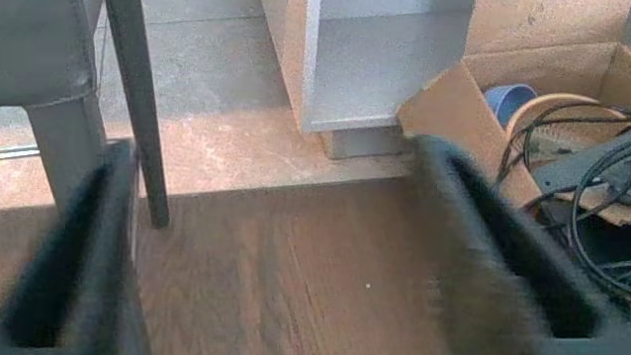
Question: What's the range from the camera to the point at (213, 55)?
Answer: About 131.7 centimeters

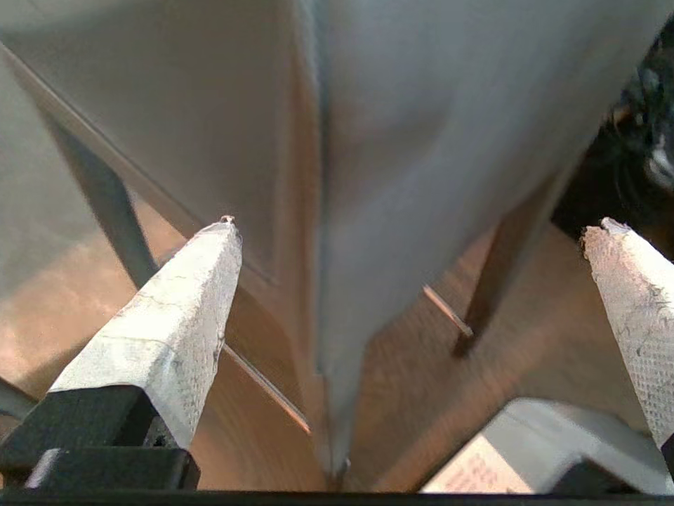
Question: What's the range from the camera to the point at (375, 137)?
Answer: About 16.7 centimeters

